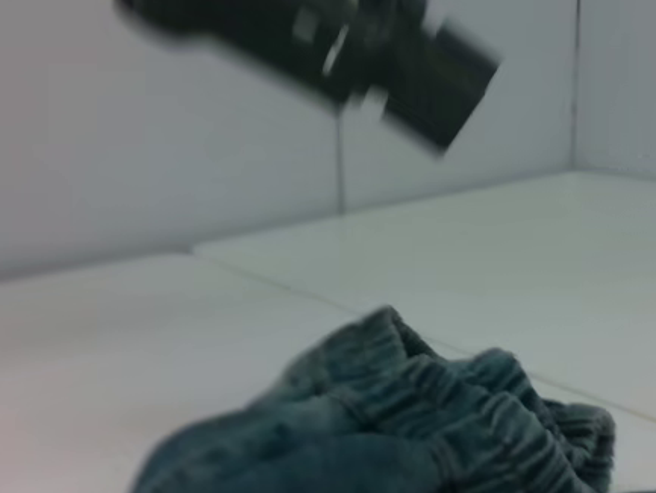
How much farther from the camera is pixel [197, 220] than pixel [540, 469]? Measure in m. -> 0.544
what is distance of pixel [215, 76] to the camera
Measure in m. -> 0.837
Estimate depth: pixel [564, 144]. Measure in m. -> 1.182
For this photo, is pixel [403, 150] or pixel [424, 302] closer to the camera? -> pixel [424, 302]
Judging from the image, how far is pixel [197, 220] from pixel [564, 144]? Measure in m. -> 0.543
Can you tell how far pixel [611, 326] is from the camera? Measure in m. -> 0.614
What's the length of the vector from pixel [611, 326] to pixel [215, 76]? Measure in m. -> 0.423
